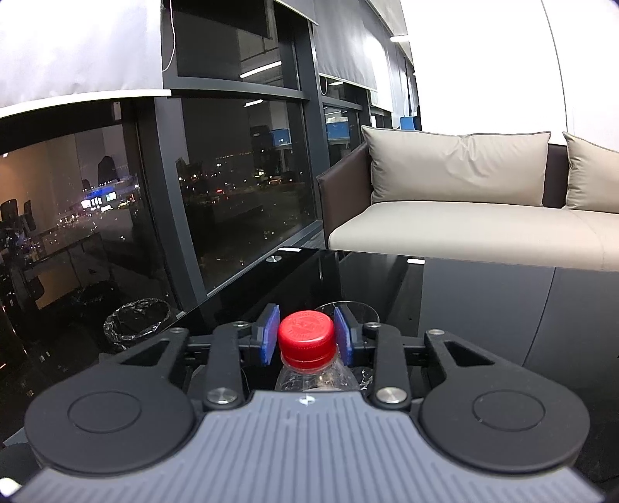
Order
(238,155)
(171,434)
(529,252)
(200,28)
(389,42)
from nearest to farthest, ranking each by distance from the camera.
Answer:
1. (171,434)
2. (529,252)
3. (200,28)
4. (238,155)
5. (389,42)

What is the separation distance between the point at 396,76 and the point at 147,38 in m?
4.564

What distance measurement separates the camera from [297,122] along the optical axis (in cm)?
220.6

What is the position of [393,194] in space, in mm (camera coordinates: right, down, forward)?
(423, -266, 1394)

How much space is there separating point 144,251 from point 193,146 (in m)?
0.600

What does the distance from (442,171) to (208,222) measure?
124.1 centimetres

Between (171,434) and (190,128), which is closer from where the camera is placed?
(171,434)

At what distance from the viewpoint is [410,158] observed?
1.284 m

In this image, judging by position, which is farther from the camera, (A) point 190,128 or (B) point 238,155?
(B) point 238,155

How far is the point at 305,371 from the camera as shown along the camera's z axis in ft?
0.525

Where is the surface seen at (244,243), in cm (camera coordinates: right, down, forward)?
(-41.2, -2.3, 178.1)

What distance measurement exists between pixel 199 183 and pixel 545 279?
1513 millimetres

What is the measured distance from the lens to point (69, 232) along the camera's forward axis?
2.701 ft

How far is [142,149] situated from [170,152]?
0.139m

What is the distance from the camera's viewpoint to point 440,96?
4.402 feet

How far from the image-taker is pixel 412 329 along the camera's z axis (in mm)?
427

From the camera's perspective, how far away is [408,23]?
122.3cm

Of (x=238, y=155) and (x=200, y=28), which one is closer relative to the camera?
(x=200, y=28)

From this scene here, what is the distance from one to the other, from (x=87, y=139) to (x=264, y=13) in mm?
1604

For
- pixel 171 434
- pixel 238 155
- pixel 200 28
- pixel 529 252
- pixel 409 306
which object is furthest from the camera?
pixel 238 155

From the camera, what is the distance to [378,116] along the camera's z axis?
3721 millimetres

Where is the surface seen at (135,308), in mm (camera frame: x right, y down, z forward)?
(-667, 238, 934)

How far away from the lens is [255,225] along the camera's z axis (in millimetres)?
1869
